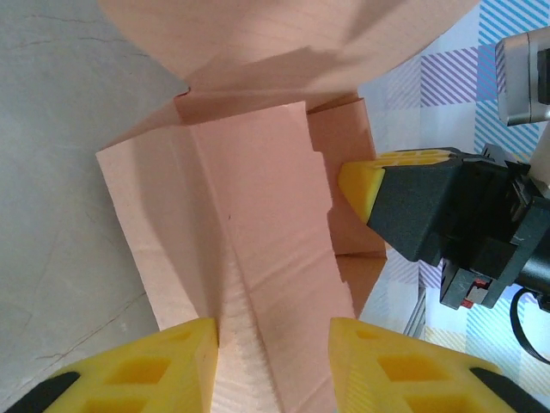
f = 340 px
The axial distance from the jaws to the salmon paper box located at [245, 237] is 0.007 metres.
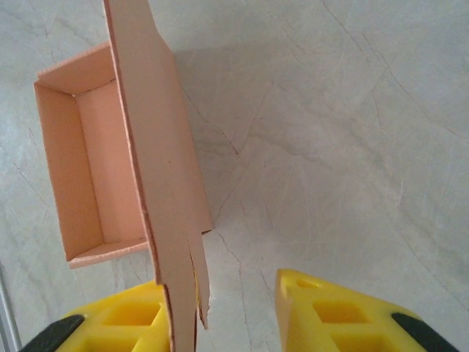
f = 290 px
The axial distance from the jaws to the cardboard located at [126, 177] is 0.151 metres.
